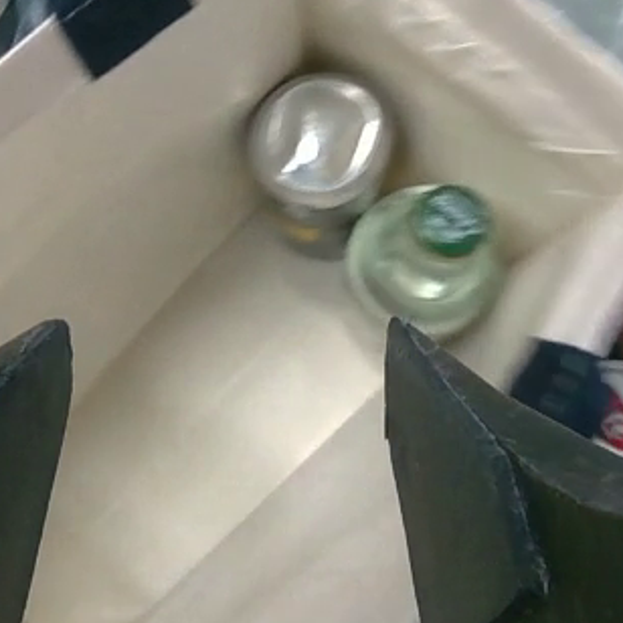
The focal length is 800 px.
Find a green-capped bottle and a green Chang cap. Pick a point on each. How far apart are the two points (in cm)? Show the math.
Green-capped bottle: pixel (423, 263), depth ≈ 30.7 cm
Green Chang cap: pixel (450, 215), depth ≈ 28.4 cm
Difference across the image ≈ 1.9 cm
Depth difference = 30.7 - 28.4 = 2.3 cm
Straight-line distance = sqrt(difference across the image^2 + depth difference^2) = sqrt(1.9^2 + 2.3^2) = 3.0 cm
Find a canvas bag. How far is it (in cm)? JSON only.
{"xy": [225, 583], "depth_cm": 39.4}
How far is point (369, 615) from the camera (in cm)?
21.9
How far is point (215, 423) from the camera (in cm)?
43.2
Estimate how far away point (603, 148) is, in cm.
22.5
